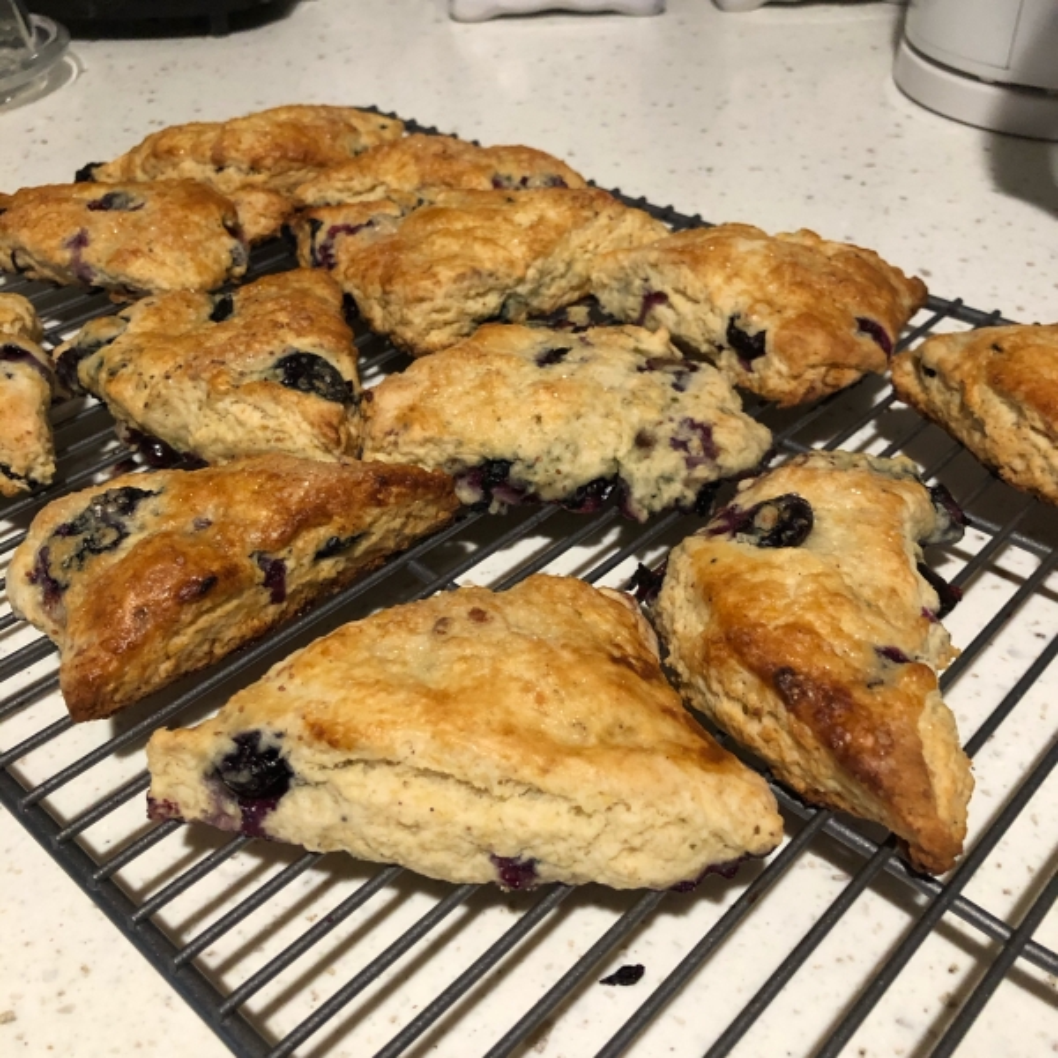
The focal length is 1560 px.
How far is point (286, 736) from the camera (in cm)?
28.6
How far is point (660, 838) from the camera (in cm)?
27.7
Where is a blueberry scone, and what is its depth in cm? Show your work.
Position in the image: (475, 746)
Edge pixels: (157, 736), (760, 778)
Size in the image = √((760 − 157)² + (778 − 736)²) = 604 px
Physical size ≈ 11.0 cm
Distance = focal length × physical size / size in the image = 1560 × 11.0 / 604 = 28.4 cm
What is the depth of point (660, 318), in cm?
39.2
